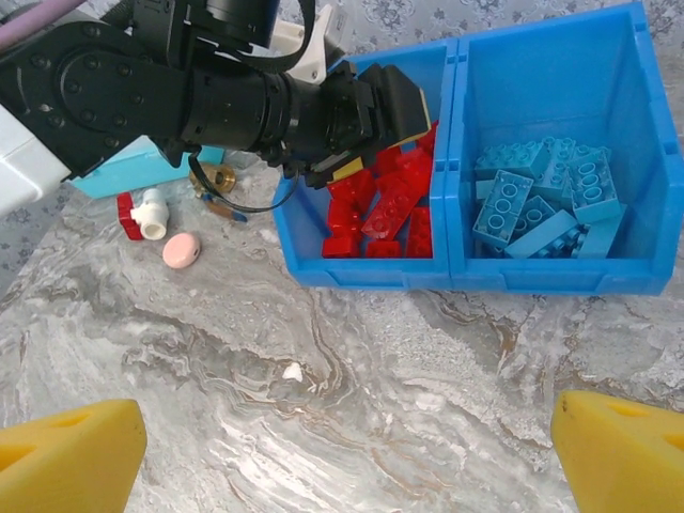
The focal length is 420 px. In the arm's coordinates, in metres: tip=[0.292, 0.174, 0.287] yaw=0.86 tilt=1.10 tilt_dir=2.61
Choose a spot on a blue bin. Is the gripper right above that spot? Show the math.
Blue bin: pixel (578, 77)
Going straight down, the gripper lands at: (472, 509)
Gap right in the picture ~ 0.175 m
Gap up in the picture ~ 0.356 m
Picture right, in the arm's axes = (cos(yaw), sin(yaw)) = (cos(0.86), sin(0.86)) = (0.652, 0.758)
Picture up, in the arm's axes = (-sin(yaw), cos(yaw)) = (-0.758, 0.652)
Move = gap right * picture right + gap up * picture up = 0.175 * (0.652, 0.758) + 0.356 * (-0.758, 0.652) = (-0.156, 0.365) m
Target = tip + move = (0.292, 0.174) + (-0.156, 0.365) = (0.136, 0.539) m
Length of the move = sqrt((-0.156)**2 + 0.365**2) = 0.397 m
Lined up (within 0.02 m)? 0.397 >= 0.02, so no
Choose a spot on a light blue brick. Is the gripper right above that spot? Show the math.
Light blue brick: pixel (495, 224)
Going straight down, the gripper lands at: (472, 509)
Gap right in the picture ~ 0.064 m
Gap up in the picture ~ 0.214 m
Picture right, in the arm's axes = (cos(yaw), sin(yaw)) = (cos(0.86), sin(0.86)) = (0.652, 0.758)
Picture up, in the arm's axes = (-sin(yaw), cos(yaw)) = (-0.758, 0.652)
Move = gap right * picture right + gap up * picture up = 0.064 * (0.652, 0.758) + 0.214 * (-0.758, 0.652) = (-0.120, 0.188) m
Target = tip + move = (0.292, 0.174) + (-0.120, 0.188) = (0.172, 0.362) m
Length of the move = sqrt((-0.120)**2 + 0.188**2) = 0.223 m
Lined up (within 0.02 m)? 0.223 >= 0.02, so no
